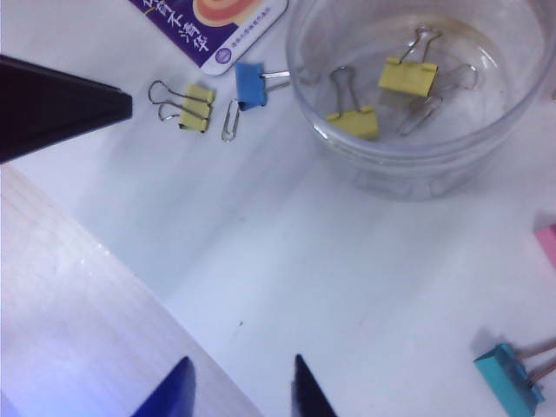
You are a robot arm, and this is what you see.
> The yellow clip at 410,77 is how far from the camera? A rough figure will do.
0.20 meters
